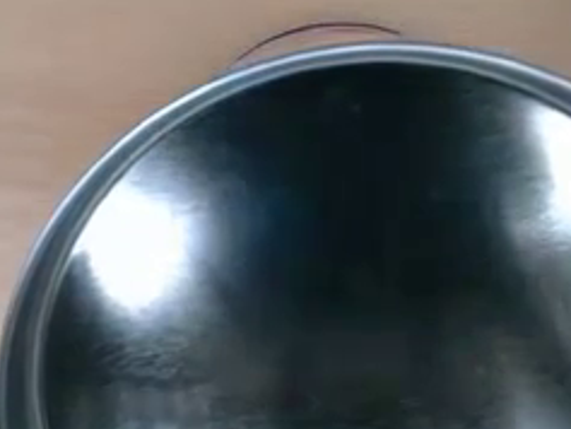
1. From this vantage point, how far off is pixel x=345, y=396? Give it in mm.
Roughly 78 millimeters.
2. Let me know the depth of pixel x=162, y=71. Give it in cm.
16.8 centimeters from the camera.
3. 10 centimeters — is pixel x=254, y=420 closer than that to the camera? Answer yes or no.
Yes.
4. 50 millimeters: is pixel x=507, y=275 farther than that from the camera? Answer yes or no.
Yes.
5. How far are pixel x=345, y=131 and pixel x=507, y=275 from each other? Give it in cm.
That's roughly 2.2 centimeters.
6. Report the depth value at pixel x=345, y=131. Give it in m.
Roughly 0.081 meters.
